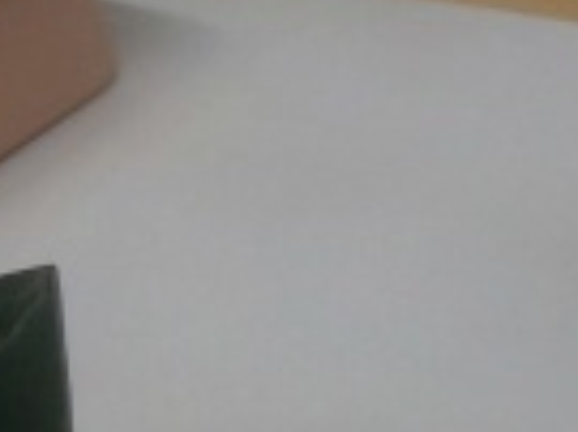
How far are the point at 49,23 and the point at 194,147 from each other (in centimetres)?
8.9

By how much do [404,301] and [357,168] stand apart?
0.082 metres

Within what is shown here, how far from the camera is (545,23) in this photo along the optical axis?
17.15 inches

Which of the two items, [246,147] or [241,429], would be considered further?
[246,147]

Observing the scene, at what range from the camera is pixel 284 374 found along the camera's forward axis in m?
0.295

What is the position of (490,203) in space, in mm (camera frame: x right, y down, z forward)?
(74, -5, 339)

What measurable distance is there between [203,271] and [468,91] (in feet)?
0.474

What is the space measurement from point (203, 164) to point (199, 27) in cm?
13.0

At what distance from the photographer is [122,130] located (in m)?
0.438

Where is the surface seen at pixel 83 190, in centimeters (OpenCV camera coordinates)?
(-8.6, -1.0, 40.4)

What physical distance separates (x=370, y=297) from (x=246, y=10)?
0.804 ft

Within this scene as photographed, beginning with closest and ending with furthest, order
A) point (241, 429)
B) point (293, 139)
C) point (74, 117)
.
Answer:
point (241, 429), point (293, 139), point (74, 117)

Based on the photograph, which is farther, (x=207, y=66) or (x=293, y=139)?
(x=207, y=66)

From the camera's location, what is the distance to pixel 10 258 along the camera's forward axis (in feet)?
1.236

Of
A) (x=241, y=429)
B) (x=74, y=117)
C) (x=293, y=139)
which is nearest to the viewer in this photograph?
(x=241, y=429)

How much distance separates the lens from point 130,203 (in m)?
0.389

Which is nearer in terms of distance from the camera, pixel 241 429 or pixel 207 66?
pixel 241 429

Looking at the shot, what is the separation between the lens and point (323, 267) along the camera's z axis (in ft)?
1.090

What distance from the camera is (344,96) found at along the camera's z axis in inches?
16.53

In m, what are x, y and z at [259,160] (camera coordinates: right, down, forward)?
(-0.012, -0.023, 0.395)

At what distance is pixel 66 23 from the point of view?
0.439 meters

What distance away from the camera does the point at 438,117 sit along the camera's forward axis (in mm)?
392

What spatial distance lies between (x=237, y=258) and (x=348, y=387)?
0.080 m
